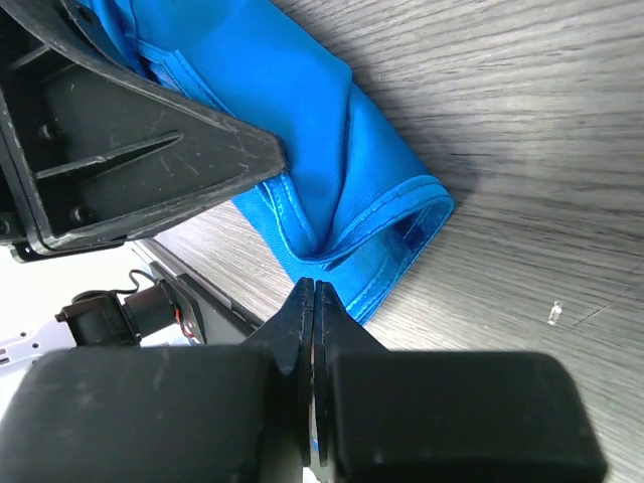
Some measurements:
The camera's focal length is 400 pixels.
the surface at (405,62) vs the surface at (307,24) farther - The surface at (307,24).
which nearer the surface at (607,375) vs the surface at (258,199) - The surface at (607,375).
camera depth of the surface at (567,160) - 9 centimetres.
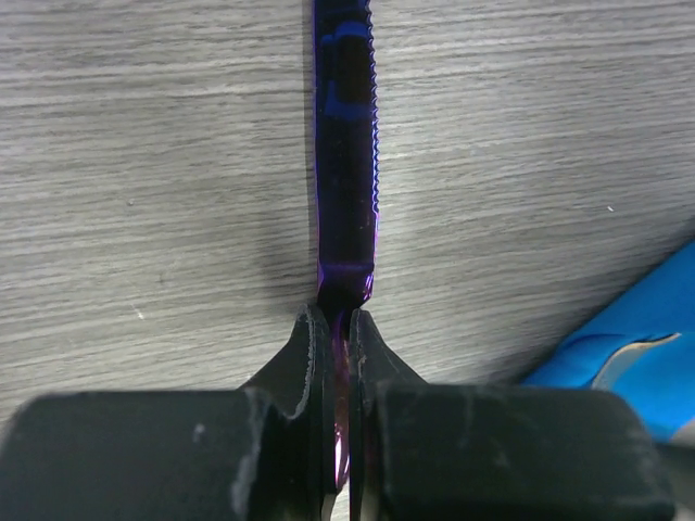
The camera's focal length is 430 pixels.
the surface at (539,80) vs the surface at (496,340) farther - The surface at (496,340).
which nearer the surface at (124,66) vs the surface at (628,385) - The surface at (124,66).
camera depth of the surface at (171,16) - 11 centimetres.
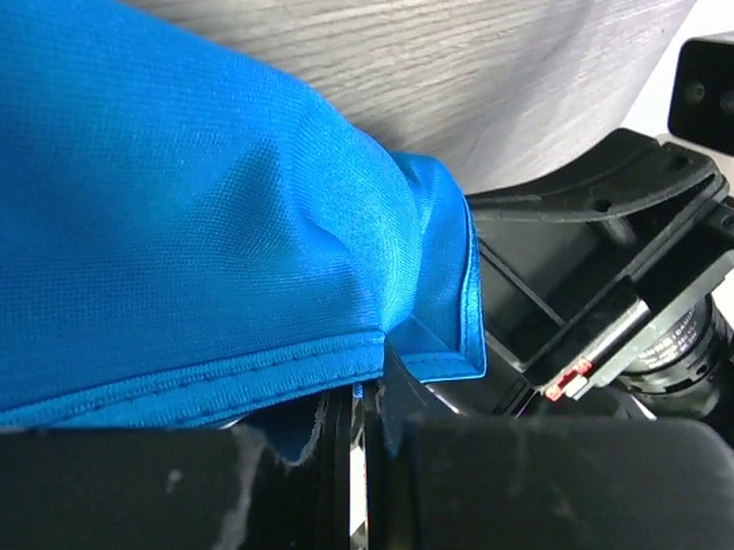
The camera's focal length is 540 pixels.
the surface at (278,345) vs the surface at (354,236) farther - The surface at (354,236).
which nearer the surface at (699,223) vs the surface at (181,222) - The surface at (181,222).
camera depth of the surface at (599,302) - 19 centimetres.
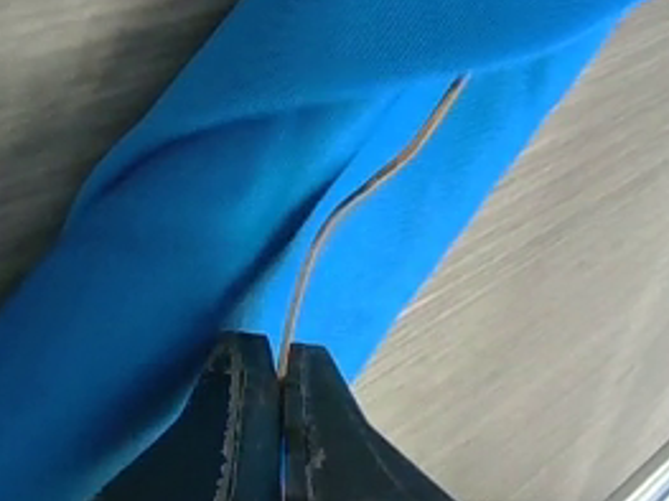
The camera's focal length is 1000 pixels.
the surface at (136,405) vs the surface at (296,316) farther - The surface at (296,316).
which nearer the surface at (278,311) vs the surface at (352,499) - The surface at (352,499).
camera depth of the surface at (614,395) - 46 centimetres.
